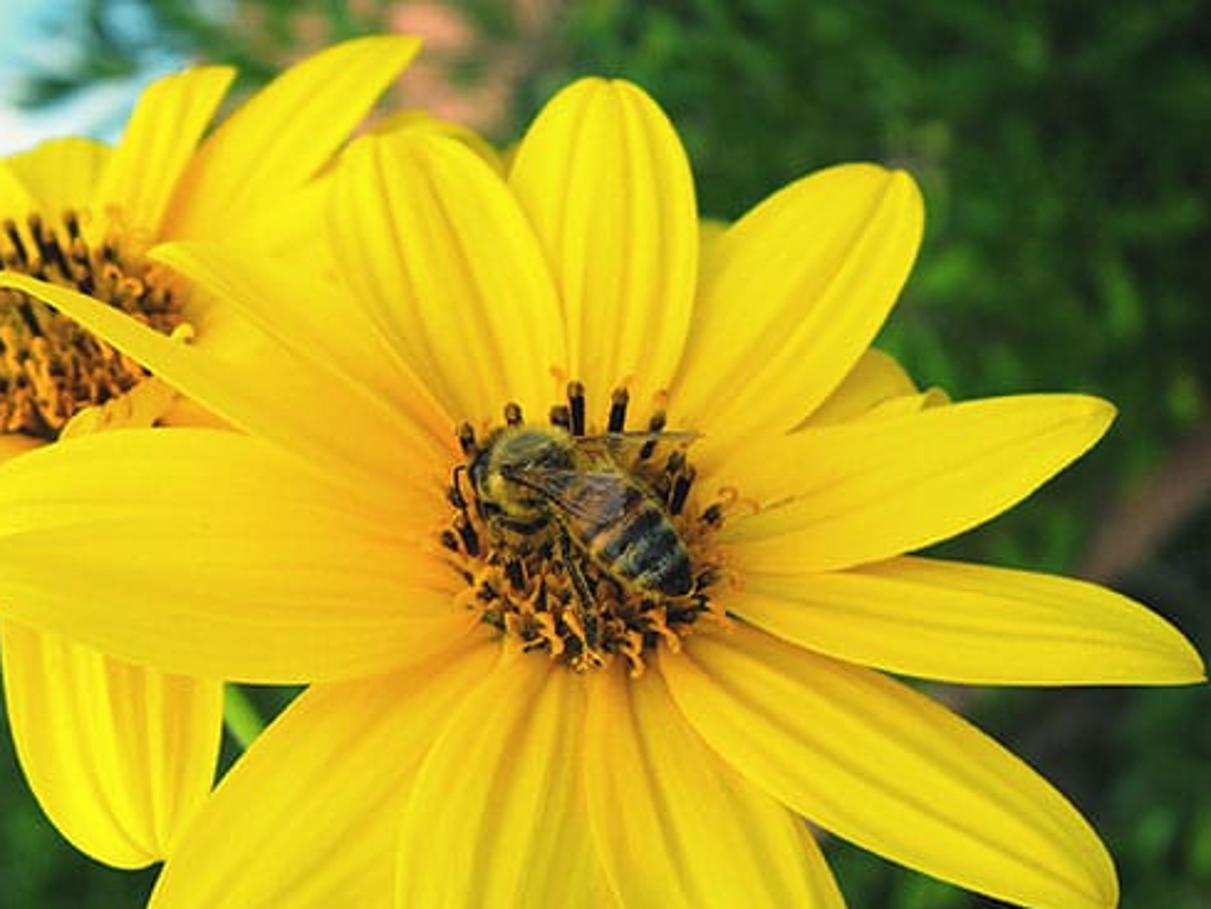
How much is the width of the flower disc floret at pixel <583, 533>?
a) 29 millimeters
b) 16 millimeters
b
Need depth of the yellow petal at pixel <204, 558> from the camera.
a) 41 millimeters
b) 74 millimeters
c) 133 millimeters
c
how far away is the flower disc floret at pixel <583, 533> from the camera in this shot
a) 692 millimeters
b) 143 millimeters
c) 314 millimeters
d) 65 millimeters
b
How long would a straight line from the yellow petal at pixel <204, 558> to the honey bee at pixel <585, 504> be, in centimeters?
2.1 centimeters
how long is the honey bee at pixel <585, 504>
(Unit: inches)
0.5 inches
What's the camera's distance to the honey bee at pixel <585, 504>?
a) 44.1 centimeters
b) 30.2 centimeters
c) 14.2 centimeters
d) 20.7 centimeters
c
